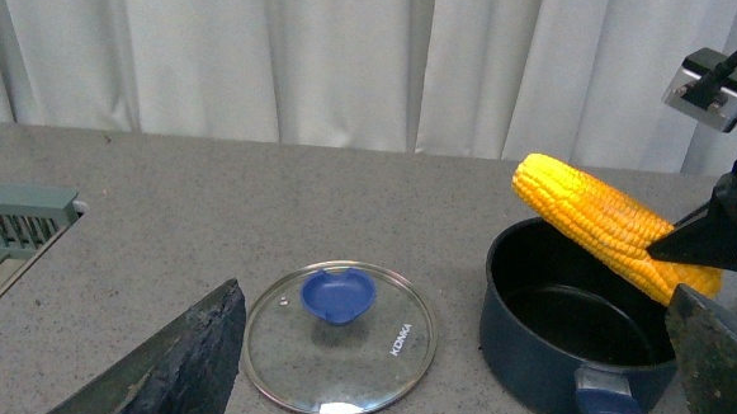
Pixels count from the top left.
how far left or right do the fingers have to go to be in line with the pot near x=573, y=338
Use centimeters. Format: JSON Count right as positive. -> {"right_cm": 14.0}
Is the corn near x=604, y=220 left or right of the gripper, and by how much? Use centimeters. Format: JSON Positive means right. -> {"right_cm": 12.9}
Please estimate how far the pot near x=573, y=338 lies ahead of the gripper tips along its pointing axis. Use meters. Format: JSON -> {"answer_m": 0.251}
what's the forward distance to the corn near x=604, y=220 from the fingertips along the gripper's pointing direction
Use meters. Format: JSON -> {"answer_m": 0.220}
